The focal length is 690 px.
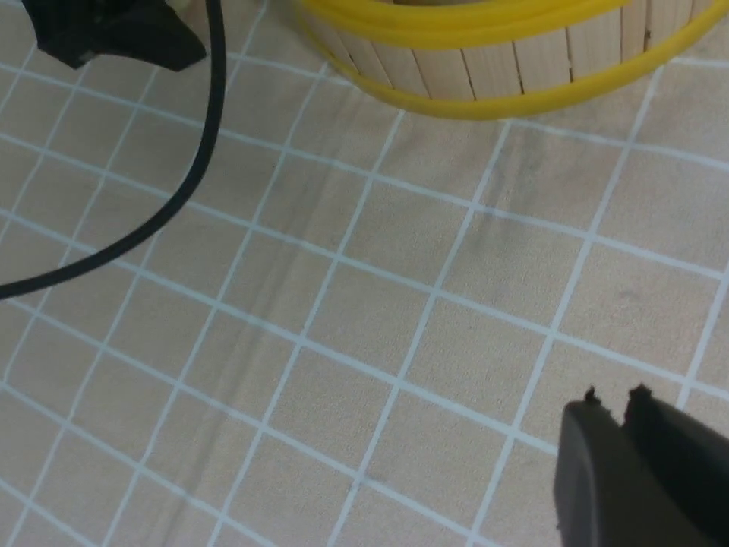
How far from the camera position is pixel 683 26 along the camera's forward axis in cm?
27.4

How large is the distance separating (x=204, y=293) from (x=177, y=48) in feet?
0.374

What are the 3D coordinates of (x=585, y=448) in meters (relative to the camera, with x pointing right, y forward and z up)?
(0.030, 0.095, -0.024)

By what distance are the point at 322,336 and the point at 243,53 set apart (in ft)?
0.547

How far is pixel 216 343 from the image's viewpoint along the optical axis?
1.069 ft

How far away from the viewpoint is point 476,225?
0.299 metres

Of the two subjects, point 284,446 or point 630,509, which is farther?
point 284,446

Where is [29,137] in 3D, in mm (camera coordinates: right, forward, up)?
(-202, 412, 82)

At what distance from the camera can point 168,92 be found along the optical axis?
38.4cm

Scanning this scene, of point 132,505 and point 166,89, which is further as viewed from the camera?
point 166,89

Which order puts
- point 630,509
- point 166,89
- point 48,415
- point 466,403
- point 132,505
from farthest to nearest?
point 166,89 > point 48,415 > point 132,505 > point 466,403 > point 630,509

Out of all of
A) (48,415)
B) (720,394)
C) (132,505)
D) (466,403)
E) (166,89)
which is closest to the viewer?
(720,394)

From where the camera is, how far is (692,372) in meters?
0.254

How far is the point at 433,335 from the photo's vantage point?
0.291 m

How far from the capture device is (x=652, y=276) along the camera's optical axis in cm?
26.8

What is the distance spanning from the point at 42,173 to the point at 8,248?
0.157ft

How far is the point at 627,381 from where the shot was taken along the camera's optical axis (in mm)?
260

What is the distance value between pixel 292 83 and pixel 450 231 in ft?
0.396

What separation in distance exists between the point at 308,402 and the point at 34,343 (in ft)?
0.542

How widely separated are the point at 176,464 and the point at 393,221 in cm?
15.0

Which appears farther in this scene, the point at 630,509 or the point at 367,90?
the point at 367,90

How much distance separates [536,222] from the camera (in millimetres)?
290

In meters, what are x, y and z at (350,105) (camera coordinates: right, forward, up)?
(-0.007, 0.339, 0.082)
